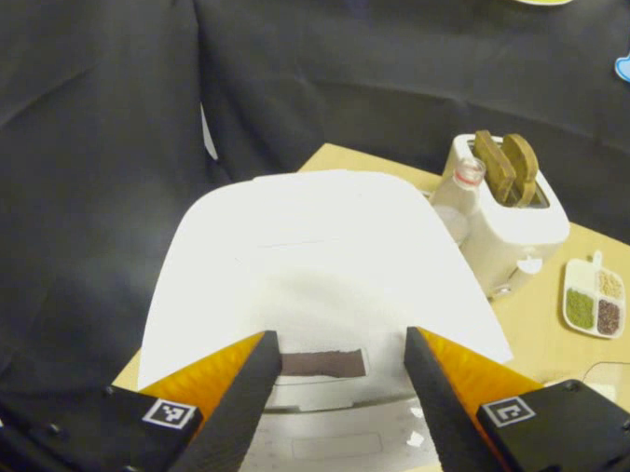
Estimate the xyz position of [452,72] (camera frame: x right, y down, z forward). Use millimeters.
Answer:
(206, -280, 351)

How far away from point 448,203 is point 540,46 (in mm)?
315

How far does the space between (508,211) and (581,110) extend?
261 millimetres

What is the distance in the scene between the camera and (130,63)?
0.412 m

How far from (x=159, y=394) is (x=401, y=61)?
1.659 ft

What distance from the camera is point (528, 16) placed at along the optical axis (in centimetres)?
21.7

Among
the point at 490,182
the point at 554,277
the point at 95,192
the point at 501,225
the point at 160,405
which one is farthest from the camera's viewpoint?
the point at 95,192

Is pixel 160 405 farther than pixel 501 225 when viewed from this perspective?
No

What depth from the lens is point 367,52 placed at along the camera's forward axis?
14.89 inches

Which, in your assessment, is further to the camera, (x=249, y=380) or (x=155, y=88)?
(x=155, y=88)

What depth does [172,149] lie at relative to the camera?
627 millimetres

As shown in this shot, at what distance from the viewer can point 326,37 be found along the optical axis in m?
0.379

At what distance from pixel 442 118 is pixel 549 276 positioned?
0.364 metres

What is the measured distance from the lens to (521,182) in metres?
0.317

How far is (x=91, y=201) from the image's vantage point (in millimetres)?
495

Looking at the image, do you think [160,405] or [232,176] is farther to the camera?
[232,176]

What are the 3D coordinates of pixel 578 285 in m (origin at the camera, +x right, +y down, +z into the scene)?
(0.446, 0.113, 0.358)

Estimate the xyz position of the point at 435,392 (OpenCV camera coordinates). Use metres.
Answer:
(0.046, 0.073, 0.097)

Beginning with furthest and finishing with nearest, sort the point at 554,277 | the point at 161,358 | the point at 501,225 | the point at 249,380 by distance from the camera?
the point at 554,277 → the point at 501,225 → the point at 161,358 → the point at 249,380

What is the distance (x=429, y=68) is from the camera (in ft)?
1.191

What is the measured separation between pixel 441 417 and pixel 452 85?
18.69 inches

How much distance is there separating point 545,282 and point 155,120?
85.1cm

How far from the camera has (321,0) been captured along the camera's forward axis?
0.324 metres
